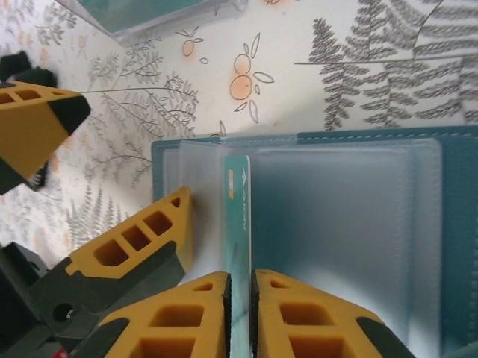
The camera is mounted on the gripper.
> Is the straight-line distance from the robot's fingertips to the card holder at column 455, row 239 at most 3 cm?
No
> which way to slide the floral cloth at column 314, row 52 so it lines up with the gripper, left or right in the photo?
Left
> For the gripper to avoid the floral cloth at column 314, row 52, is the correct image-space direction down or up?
Down
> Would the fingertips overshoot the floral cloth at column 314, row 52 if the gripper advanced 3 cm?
No
